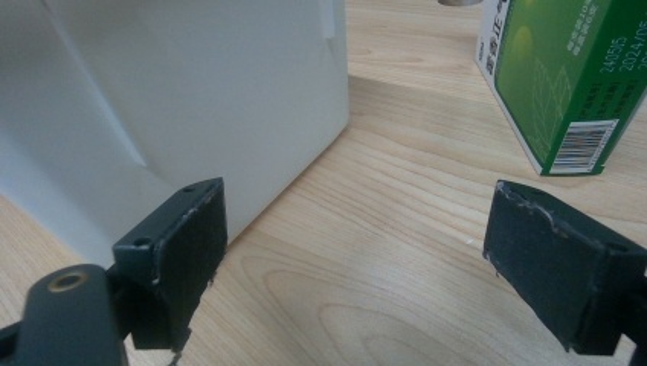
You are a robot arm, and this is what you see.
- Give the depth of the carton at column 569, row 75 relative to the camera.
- 14 centimetres
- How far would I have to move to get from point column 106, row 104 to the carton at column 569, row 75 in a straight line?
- 17 centimetres
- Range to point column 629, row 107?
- 14 centimetres
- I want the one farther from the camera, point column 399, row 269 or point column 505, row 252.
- point column 399, row 269
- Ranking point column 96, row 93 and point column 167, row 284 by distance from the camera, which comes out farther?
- point column 96, row 93
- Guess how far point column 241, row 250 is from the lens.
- 16 centimetres
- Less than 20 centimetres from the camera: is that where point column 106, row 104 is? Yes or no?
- yes
